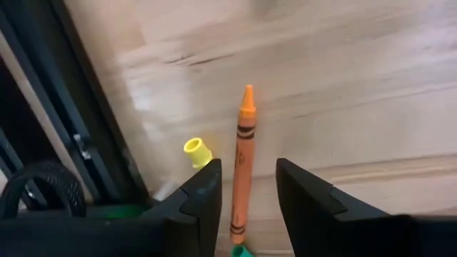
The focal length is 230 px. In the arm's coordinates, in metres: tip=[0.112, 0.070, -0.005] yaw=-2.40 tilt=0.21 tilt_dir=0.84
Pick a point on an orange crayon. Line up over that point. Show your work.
Orange crayon: at (243, 168)
Going straight down, the gripper lands at: (251, 169)
Error right in the picture ≈ -0.004 m
Error up in the picture ≈ 0.000 m
Picture right, in the arm's axes = (cos(yaw), sin(yaw)) = (cos(-2.40), sin(-2.40)) = (-0.737, -0.675)
Picture up, in the arm's axes = (-sin(yaw), cos(yaw)) = (0.675, -0.737)
Move = error right · picture right + error up · picture up = -0.004 · (-0.737, -0.675) + 0.000 · (0.675, -0.737) = (0.003, 0.003) m
Goal = tip + move = (0.112, 0.070) + (0.003, 0.003) = (0.115, 0.073) m
Length of the move = √(0.003² + 0.003²) = 0.004 m
Lined up to begin with (within 0.02 m)? 0.004 < 0.02, so yes
